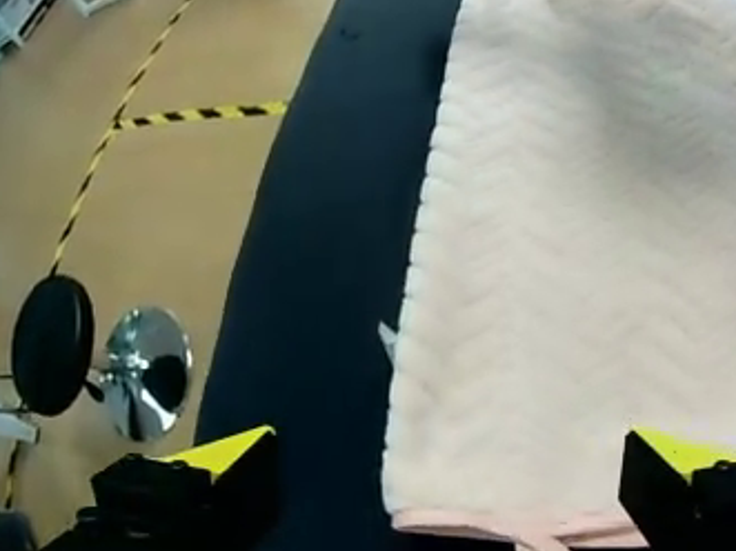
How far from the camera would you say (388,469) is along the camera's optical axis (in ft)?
0.570

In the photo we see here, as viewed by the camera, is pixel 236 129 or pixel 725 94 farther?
pixel 236 129

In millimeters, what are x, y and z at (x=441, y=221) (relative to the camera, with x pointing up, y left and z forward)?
(26, -35, 223)

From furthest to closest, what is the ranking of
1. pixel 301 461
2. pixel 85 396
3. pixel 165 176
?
pixel 165 176 > pixel 85 396 > pixel 301 461

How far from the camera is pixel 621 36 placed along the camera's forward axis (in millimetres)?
219

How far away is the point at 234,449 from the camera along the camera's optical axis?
0.316 ft

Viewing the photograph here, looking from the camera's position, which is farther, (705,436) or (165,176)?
(165,176)

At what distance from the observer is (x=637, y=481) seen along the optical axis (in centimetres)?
8.6

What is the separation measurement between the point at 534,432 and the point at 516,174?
0.125 metres

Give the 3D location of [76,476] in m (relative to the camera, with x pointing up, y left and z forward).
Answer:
(-0.587, 0.882, 1.106)

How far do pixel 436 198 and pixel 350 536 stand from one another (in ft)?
0.547

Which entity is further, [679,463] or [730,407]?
[730,407]

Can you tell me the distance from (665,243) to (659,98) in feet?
0.277

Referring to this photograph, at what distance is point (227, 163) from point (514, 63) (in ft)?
3.906

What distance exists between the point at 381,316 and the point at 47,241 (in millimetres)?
1774

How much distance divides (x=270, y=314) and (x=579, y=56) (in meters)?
0.224

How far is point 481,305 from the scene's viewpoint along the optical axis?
203 millimetres

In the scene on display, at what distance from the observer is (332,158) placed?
268 mm

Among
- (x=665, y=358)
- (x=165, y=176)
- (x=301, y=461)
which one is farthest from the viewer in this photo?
(x=165, y=176)

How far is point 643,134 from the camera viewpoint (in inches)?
7.95

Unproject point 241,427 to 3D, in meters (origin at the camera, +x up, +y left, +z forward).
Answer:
(-0.077, 0.066, 0.227)

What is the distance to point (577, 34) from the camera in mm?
231

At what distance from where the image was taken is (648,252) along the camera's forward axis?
18.5 centimetres
